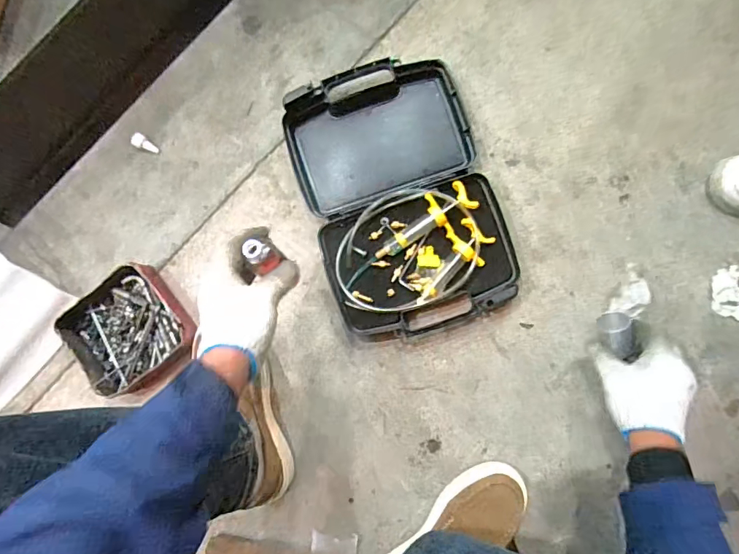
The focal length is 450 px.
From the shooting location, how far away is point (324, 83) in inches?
26.61

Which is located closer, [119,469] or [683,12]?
[119,469]

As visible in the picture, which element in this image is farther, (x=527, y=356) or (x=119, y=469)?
(x=527, y=356)

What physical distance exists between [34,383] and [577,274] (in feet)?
2.825

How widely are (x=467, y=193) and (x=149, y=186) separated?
0.501 meters

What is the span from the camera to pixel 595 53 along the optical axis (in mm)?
682

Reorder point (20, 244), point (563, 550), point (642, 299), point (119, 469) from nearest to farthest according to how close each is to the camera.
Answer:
1. point (119, 469)
2. point (642, 299)
3. point (563, 550)
4. point (20, 244)

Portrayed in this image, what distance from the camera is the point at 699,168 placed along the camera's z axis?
0.669 meters

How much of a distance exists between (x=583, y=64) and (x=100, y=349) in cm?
86.1

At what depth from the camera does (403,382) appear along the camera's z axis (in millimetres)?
684

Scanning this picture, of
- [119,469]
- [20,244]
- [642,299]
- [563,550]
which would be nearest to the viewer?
[119,469]

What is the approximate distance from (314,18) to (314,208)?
0.312m

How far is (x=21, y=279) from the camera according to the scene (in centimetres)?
66.8

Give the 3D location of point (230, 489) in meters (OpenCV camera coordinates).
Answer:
(-0.165, 0.253, 0.537)

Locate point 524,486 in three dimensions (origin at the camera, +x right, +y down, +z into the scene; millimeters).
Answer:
(224, 302, 645)

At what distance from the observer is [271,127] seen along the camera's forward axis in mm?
719

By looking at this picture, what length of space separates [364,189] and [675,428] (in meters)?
0.501

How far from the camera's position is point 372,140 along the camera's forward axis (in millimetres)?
706

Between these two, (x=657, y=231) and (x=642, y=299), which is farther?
(x=657, y=231)

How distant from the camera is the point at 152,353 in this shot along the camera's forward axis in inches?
27.30

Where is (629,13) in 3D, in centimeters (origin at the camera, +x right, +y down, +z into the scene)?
(39.0, -39.6, 67.7)

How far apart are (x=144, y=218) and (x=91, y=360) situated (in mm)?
234

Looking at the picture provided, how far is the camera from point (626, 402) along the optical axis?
1.617 feet
